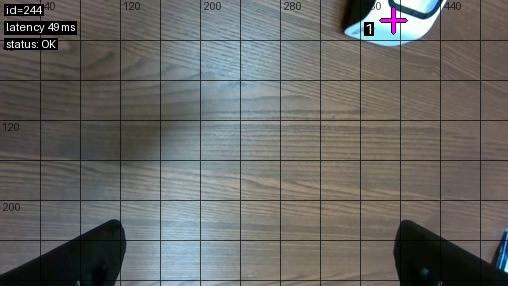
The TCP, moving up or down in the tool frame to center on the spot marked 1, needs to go 7.0 centimeters up.
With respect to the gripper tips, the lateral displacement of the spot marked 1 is 15.5 centimeters right.
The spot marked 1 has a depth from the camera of 28.6 centimeters.
